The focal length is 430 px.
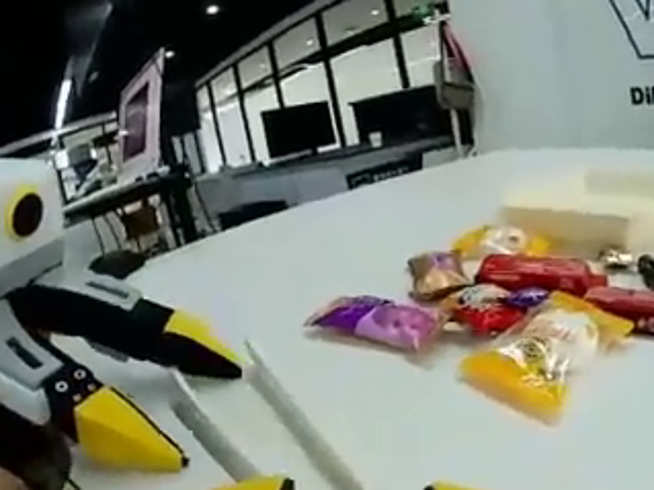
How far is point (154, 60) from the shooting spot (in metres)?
0.782

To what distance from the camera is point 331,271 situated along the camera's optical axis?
36.8 centimetres

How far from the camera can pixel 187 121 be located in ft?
8.469

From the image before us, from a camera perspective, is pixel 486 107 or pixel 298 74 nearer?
pixel 486 107

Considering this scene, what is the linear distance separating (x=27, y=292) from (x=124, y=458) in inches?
4.25

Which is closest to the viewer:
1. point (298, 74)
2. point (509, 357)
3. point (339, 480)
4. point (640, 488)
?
point (640, 488)

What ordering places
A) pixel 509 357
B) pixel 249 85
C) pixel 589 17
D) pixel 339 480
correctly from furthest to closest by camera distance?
pixel 249 85 → pixel 589 17 → pixel 509 357 → pixel 339 480

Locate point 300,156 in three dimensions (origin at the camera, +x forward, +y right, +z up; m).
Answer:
(2.958, -0.185, 0.612)

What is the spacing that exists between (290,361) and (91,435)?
0.373 ft

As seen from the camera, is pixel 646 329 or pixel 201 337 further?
pixel 201 337

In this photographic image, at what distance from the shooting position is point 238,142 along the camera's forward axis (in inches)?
221.64

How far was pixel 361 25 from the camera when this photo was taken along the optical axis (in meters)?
3.893

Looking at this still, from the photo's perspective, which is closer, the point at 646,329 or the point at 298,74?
the point at 646,329

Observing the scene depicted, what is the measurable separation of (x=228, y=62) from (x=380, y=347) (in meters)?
5.979

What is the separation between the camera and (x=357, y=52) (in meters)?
4.026

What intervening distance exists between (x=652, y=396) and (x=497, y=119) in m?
2.711

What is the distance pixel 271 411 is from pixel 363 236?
0.296 metres

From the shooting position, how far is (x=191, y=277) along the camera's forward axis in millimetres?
453

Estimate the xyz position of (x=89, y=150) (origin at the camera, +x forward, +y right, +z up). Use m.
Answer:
(4.844, -3.020, 1.264)

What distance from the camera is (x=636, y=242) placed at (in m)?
0.257

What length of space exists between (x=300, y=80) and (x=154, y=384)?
4.903m

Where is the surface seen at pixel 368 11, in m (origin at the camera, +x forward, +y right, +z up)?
(3.782, 0.369, 2.297)

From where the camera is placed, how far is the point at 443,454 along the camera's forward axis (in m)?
0.136
